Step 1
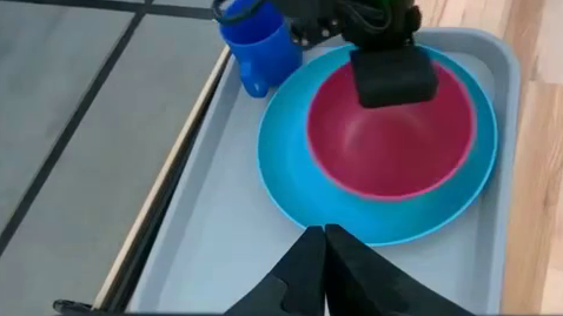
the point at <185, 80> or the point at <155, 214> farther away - The point at <185, 80>
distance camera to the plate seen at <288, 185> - 43.9 centimetres
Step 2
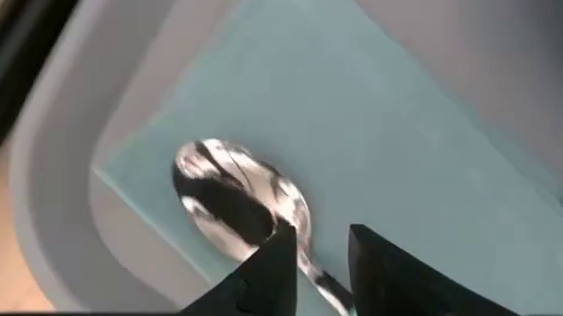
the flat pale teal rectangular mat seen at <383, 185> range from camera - 15.5 centimetres
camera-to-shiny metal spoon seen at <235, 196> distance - 15.8 centimetres
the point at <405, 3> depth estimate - 15.7 centimetres
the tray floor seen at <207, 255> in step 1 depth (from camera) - 44.1 centimetres
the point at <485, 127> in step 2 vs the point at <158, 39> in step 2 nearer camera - The point at <485, 127> in step 2
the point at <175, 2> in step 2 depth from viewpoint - 17.1 centimetres
